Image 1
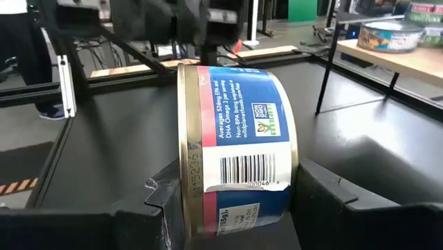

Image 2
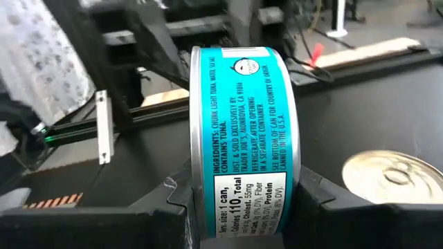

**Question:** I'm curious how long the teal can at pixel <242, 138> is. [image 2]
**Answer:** 0.069 meters

